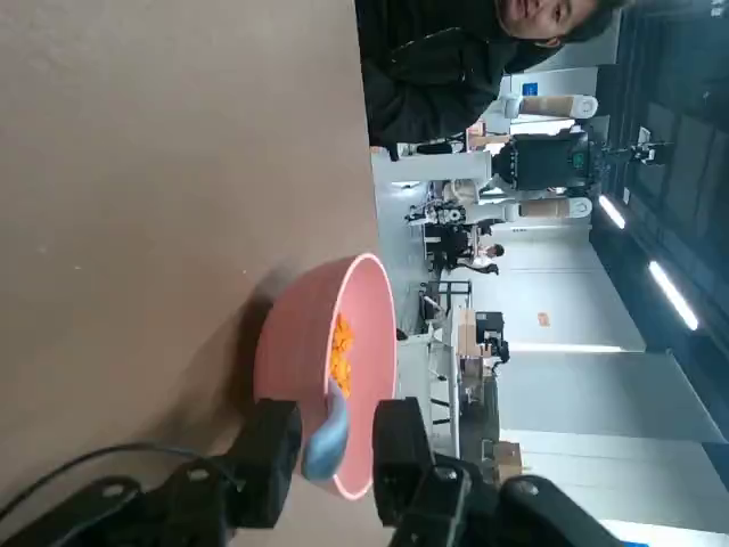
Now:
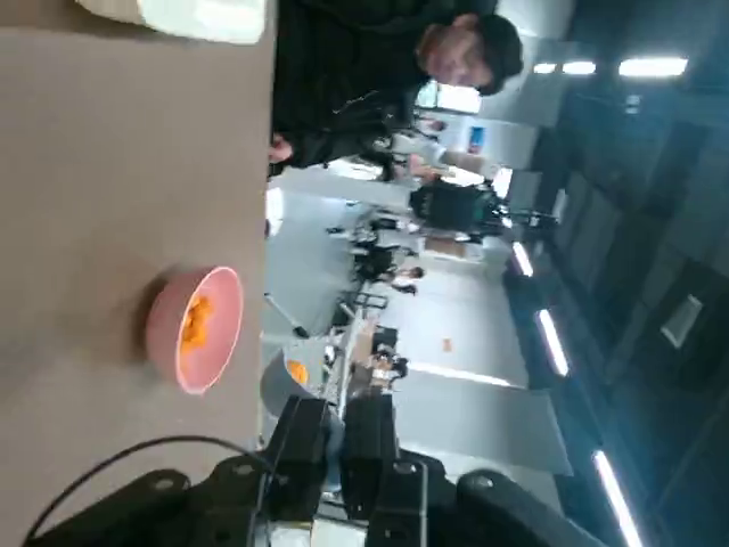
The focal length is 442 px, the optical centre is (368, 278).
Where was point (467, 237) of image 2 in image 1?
[566, 192]
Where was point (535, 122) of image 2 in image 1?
[593, 62]
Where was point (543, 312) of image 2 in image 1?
[652, 264]
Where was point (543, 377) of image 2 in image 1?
[663, 336]
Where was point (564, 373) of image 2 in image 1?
[692, 327]
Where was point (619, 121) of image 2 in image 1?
[702, 29]
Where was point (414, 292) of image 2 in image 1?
[496, 270]
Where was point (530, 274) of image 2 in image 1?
[622, 225]
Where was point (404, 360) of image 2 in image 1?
[504, 343]
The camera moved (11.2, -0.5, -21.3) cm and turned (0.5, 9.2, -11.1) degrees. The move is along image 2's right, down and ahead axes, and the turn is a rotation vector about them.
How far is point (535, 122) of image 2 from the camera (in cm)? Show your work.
In image 1: (593, 62)
Lens distortion: small
Corrected for the turn = (593, 62) rotated by (-0.5, -9.2, 11.1) degrees = (543, 119)
Disparity in x = 543 - 535 = 8 px, too small to triangulate
Depth ≈ 827.6 cm
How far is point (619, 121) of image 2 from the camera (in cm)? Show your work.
In image 1: (702, 29)
Lens distortion: small
Corrected for the turn = (702, 29) rotated by (-0.5, -9.2, 11.1) degrees = (636, 115)
Disparity in x = 636 - 619 = 17 px
Pixels from centre = 636 - 368 = 268 px
Depth = (focal length × move right - pixels from centre × move ahead) / disparity = (442 × 11.2 - 268 × (-21.3)) / 17 = (4950.4 - (-5708.4)) / 17 = 10658.8 / 17 = 627.0 cm
